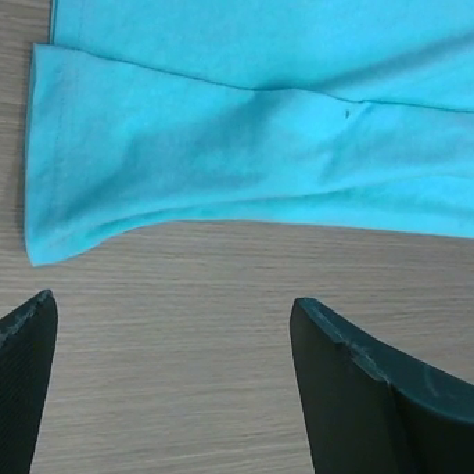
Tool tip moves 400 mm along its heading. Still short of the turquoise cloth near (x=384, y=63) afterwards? no
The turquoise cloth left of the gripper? no
